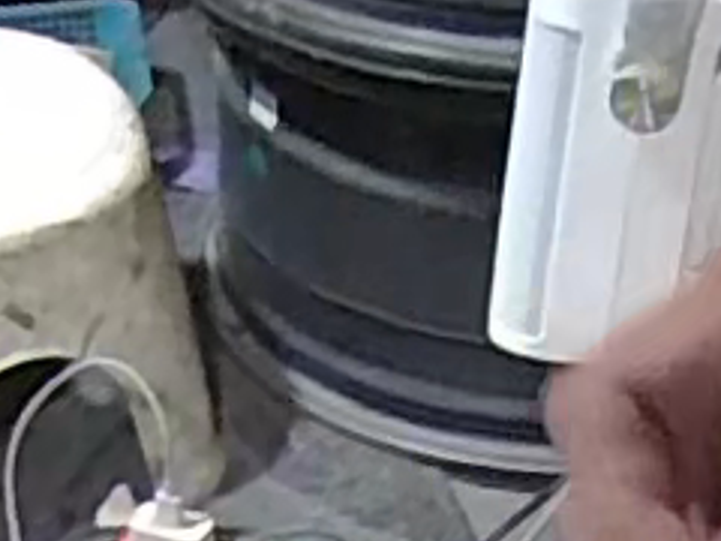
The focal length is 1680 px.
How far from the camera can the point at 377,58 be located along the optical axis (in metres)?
0.952

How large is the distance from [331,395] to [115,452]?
6.05 inches

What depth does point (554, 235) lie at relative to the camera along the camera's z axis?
65.0cm

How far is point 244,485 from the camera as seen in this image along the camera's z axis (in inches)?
42.04

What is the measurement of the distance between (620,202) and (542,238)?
3.6 cm

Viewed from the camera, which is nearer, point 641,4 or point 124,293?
point 641,4

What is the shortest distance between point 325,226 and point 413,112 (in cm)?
11.7

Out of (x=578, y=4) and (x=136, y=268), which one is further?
(x=136, y=268)

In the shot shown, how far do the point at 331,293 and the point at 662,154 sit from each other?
18.28 inches

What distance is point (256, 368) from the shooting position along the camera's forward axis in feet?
3.786

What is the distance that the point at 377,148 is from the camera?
998 mm

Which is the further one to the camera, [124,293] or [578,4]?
[124,293]

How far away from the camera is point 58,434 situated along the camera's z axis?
1.045 metres

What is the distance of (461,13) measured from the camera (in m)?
0.918

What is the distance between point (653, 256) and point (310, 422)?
50.1 centimetres

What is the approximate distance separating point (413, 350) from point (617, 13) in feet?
1.597

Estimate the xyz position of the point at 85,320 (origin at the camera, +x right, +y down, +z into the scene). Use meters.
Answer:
(-0.158, 0.029, 0.975)

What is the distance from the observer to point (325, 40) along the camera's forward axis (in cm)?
97.0

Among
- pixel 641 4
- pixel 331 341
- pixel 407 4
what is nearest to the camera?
pixel 641 4

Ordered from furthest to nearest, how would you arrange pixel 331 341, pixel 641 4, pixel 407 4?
pixel 331 341, pixel 407 4, pixel 641 4

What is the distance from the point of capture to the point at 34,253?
36.91 inches

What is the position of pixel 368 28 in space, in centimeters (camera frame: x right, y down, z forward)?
(0.4, -13.4, 94.3)

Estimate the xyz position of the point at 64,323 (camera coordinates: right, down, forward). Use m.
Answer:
(-0.169, 0.030, 0.968)
